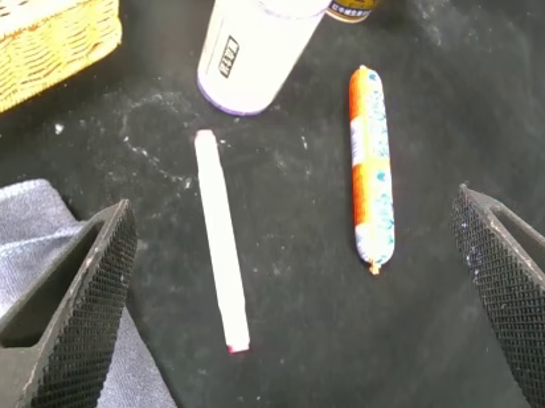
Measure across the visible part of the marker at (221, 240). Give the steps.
True size: about 15.6 cm
Opposite edges: (203, 129), (239, 351)
Size in pixels = sqrt((239 - 203)^2 + (351 - 129)^2) = 225 px
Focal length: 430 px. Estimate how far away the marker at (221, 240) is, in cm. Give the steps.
Depth = focal length * true size / size in pixels = 430 * 15.6 / 225 = 29.8 cm
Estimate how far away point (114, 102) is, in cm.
30.0
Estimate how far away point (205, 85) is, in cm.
31.9
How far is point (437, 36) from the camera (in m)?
0.431
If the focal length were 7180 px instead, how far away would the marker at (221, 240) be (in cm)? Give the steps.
Depth = focal length * true size / size in pixels = 7180 * 15.6 / 225 = 497.8 cm
